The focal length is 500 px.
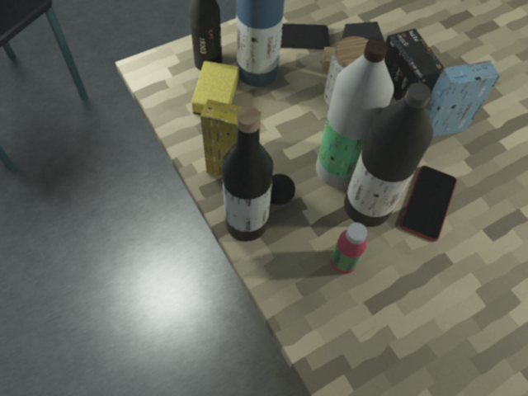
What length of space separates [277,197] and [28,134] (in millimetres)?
1338

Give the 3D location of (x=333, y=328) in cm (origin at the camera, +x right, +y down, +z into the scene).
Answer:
(11.2, 21.1, 81.3)

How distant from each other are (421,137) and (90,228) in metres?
1.275

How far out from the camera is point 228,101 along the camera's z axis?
3.245ft

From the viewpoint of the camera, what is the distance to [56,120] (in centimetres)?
188.7

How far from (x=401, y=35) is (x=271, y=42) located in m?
0.266

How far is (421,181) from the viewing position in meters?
0.948

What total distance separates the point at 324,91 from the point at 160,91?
33.9 cm

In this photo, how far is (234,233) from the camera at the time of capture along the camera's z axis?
2.841 ft

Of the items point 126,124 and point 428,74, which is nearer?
point 428,74

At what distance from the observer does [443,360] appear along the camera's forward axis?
0.796 meters

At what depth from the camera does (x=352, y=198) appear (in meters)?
0.869

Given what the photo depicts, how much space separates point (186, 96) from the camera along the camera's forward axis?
3.405 ft

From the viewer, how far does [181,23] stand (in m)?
2.167

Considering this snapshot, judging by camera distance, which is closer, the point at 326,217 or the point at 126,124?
the point at 326,217

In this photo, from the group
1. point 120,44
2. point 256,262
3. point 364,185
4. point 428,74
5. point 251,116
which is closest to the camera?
point 251,116

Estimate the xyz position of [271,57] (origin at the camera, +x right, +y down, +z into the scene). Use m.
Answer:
(0.015, -0.278, 0.996)

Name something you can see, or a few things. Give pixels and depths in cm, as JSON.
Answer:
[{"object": "box", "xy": [459, 96], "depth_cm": 90.8}]
